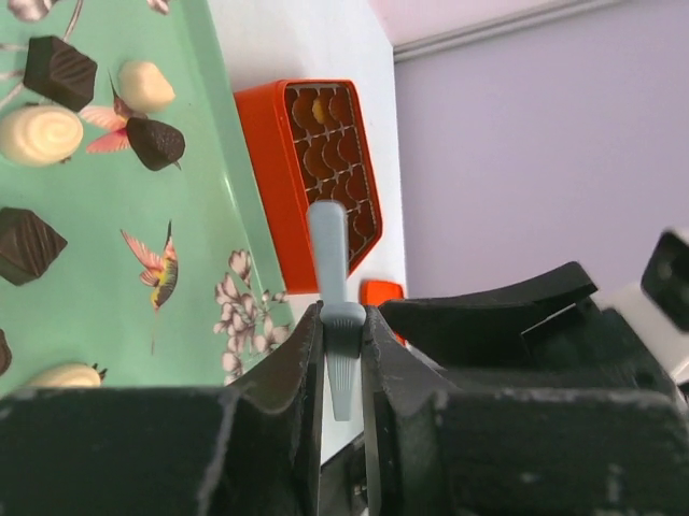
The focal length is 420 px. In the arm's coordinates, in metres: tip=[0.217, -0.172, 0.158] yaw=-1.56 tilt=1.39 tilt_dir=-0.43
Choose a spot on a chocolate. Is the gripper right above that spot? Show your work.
Chocolate: pixel (60, 74)
Going straight down, the gripper lands at: (69, 323)
Error right in the picture ≈ -0.030 m
Error up in the picture ≈ 0.116 m
Picture right, in the arm's axes = (cos(yaw), sin(yaw)) = (cos(-1.56), sin(-1.56)) = (0.011, -1.000)
Picture up, in the arm's axes = (-sin(yaw), cos(yaw)) = (1.000, 0.011)
Move = error right × picture right + error up × picture up = -0.030 × (0.011, -1.000) + 0.116 × (1.000, 0.011) = (0.116, 0.031) m
Goal = tip + move = (0.217, -0.172) + (0.116, 0.031) = (0.333, -0.141) m
Length of the move = √(0.116² + 0.031²) = 0.120 m
Lined up (within 0.02 m)? 0.120 ≥ 0.02, so no
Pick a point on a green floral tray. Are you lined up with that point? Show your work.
Green floral tray: pixel (89, 312)
Going straight down, the gripper lands at: (69, 323)
Error right in the picture ≈ 0.011 m
Error up in the picture ≈ 0.007 m
Picture right, in the arm's axes = (cos(yaw), sin(yaw)) = (cos(-1.56), sin(-1.56)) = (0.011, -1.000)
Picture up, in the arm's axes = (-sin(yaw), cos(yaw)) = (1.000, 0.011)
Move = error right × picture right + error up × picture up = 0.011 × (0.011, -1.000) + 0.007 × (1.000, 0.011) = (0.007, -0.011) m
Goal = tip + move = (0.217, -0.172) + (0.007, -0.011) = (0.224, -0.183) m
Length of the move = √(0.007² + (-0.011)²) = 0.013 m
Lined up (within 0.02 m)? 0.013 < 0.02, so yes
